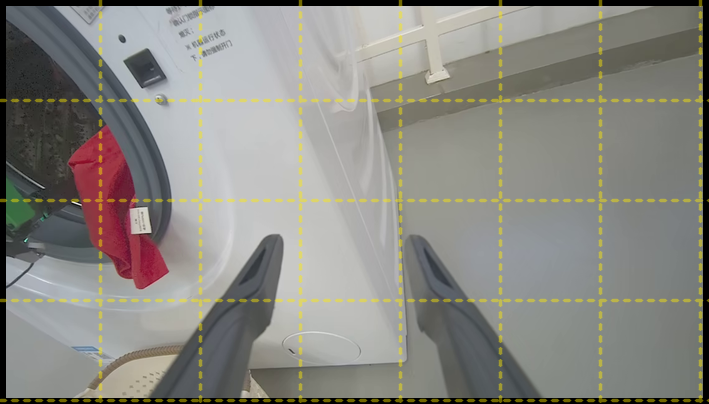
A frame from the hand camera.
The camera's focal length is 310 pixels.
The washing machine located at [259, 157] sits 20.0 centimeters from the camera.
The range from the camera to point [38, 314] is 37.8 centimeters.
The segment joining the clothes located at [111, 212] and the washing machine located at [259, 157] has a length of 17.5 centimeters.
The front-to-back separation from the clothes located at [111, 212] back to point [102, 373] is 12.7 centimeters.
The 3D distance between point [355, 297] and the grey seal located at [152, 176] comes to 20.8 centimeters.
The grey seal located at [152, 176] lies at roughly 23.5 centimeters from the camera.
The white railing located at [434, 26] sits 75.0 centimeters from the camera.
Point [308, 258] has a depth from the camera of 26.5 centimeters.
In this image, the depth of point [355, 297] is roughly 30.1 centimeters.
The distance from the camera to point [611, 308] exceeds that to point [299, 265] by 12.0 centimeters.
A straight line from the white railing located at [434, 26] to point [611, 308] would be 67.7 centimeters long.
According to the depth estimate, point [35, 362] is 59.9 centimeters from the camera.
